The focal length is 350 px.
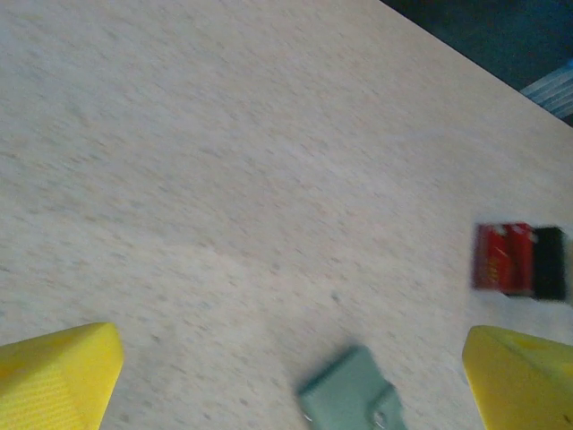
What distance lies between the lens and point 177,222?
268 millimetres

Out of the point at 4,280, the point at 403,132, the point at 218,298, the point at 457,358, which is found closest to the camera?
the point at 4,280

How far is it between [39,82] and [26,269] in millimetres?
135

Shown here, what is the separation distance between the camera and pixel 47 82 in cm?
25.2

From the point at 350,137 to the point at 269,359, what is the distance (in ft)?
0.79

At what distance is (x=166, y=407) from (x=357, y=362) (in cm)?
15.5

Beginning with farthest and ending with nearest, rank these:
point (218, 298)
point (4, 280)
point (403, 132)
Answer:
point (403, 132) → point (218, 298) → point (4, 280)

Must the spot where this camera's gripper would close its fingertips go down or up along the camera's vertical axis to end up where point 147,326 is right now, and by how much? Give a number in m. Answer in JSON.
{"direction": "down", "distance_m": 0.043}

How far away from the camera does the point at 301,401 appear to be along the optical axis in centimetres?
27.1

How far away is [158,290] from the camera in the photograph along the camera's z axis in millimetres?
249

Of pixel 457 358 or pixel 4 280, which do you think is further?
pixel 457 358

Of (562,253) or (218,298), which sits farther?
(562,253)

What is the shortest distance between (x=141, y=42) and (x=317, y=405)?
331 millimetres

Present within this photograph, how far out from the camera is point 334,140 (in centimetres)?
37.1

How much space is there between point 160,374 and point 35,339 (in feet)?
0.58

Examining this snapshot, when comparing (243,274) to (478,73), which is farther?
(478,73)

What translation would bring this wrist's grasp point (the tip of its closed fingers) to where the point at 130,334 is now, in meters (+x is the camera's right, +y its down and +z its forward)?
(-0.106, 0.046, 0.139)

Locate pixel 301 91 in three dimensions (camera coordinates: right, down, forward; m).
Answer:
(0.016, -0.129, 0.368)

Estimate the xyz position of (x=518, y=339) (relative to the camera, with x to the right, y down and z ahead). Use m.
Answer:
(0.053, 0.029, 0.079)

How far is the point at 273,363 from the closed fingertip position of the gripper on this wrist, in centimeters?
19.8

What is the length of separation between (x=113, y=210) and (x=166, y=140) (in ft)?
0.24

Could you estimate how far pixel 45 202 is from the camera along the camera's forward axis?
0.756 ft

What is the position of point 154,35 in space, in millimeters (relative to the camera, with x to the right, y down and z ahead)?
(-116, -157, 304)

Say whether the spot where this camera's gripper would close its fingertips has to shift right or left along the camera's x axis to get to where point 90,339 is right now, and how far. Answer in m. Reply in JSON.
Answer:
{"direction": "left", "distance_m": 0.047}

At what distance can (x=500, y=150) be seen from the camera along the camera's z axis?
0.53 meters

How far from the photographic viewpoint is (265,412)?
10.21 inches

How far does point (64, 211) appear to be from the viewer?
0.768ft
